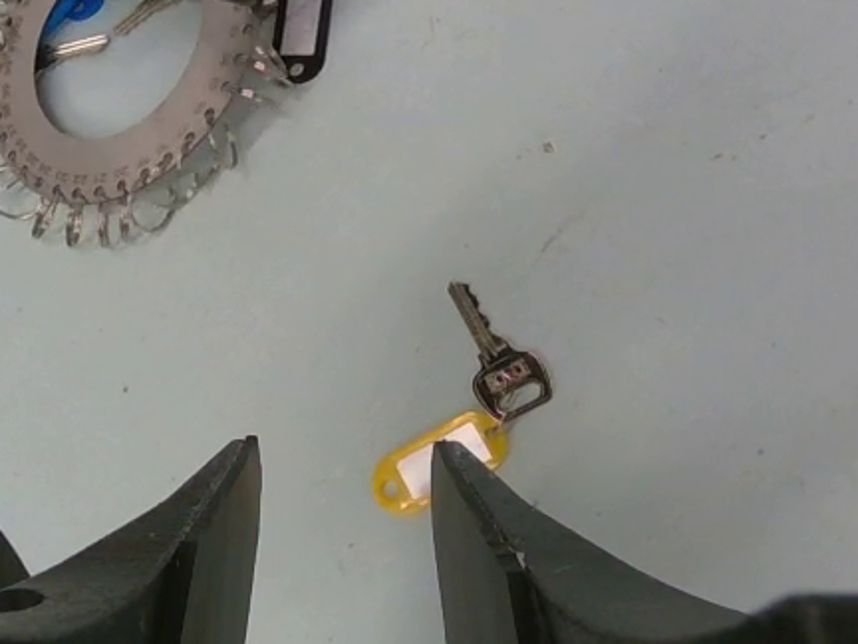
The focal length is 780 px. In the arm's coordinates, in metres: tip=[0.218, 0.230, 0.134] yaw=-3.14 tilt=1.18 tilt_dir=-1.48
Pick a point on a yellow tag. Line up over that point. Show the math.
Yellow tag: pixel (402, 478)
Where the gripper would land: (431, 515)
Gap right in the image ≈ -0.009 m
Gap up in the image ≈ 0.013 m
Image right, in the arm's axes = (cos(yaw), sin(yaw)) = (cos(-3.14), sin(-3.14)) = (-1.000, -0.002)
Image up, in the arm's axes = (-sin(yaw), cos(yaw)) = (0.002, -1.000)
Move = gap right * image right + gap up * image up = -0.009 * (-1.000, -0.002) + 0.013 * (0.002, -1.000) = (0.009, -0.013) m
Target = tip + move = (0.218, 0.230) + (0.009, -0.013) = (0.227, 0.217) m
Length of the move = sqrt(0.009^2 + (-0.013)^2) = 0.016 m
Lined up before moving (within 0.02 m)? 0.016 < 0.02, so yes
